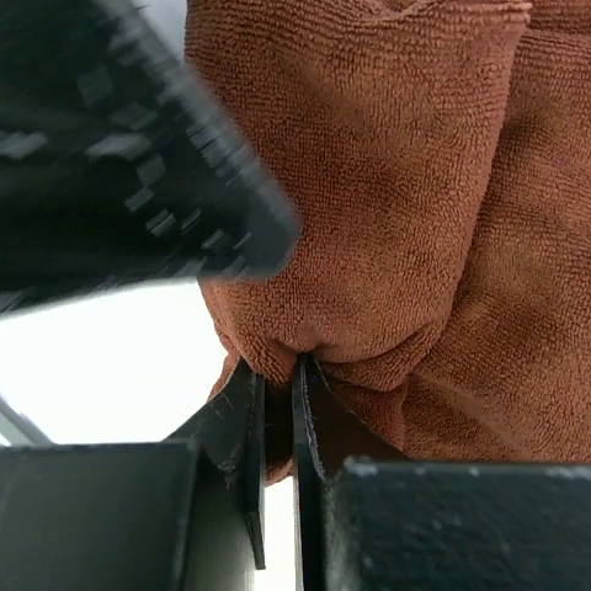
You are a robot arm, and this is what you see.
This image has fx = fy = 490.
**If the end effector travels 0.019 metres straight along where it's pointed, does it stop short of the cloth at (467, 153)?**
No.

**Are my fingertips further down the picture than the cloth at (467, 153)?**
Yes.

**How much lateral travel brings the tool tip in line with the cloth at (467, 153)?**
Right: 4.0 centimetres.

